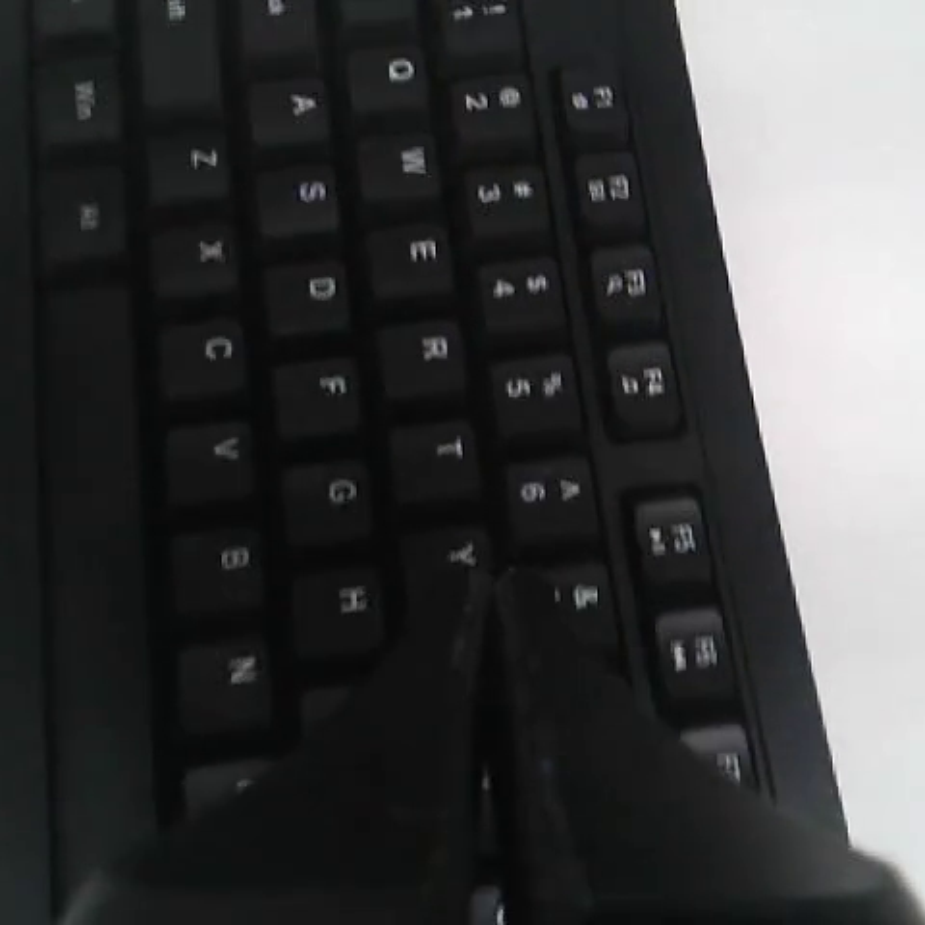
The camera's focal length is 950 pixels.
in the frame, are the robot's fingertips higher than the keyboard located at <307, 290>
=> No.
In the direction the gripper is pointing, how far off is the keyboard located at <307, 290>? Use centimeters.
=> Looks like 7 centimeters.
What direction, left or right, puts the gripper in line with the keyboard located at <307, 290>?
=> I'm going with left.
